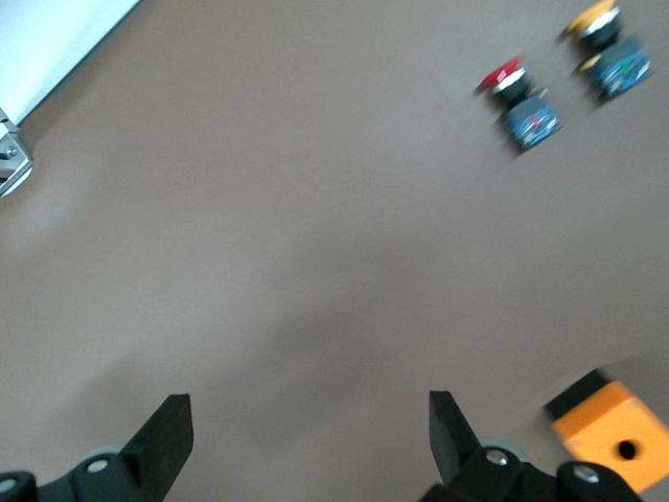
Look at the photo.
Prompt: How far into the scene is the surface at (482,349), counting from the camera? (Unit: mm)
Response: 432mm

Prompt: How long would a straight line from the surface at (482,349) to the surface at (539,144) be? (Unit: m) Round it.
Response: 0.22m

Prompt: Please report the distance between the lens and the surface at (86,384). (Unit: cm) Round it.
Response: 51cm

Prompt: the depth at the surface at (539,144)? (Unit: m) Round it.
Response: 0.39m

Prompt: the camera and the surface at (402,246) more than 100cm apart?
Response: No

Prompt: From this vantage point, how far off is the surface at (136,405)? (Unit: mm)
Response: 507mm

